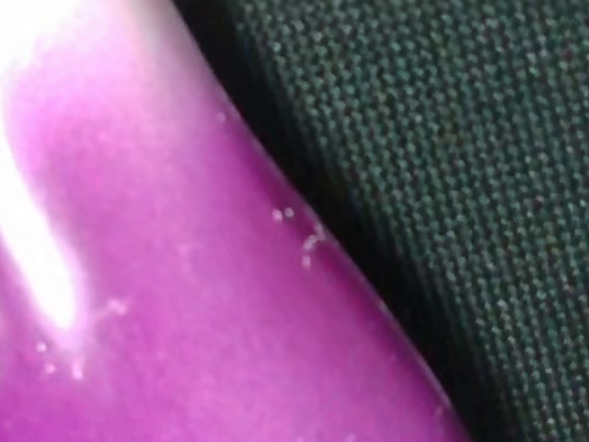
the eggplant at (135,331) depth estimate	9.1 centimetres
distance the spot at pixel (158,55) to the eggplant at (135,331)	2.7 centimetres
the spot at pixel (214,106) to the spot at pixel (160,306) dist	2.2 centimetres
